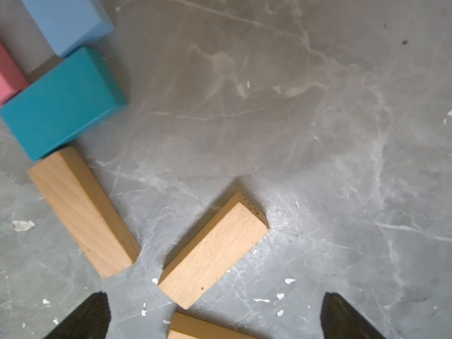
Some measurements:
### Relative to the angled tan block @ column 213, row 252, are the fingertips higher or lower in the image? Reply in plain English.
In the image, the fingertips appear lower than the angled tan block @ column 213, row 252.

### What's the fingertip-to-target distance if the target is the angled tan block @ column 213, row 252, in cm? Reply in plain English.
The angled tan block @ column 213, row 252 lies roughly 4.9 cm from the fingertips.

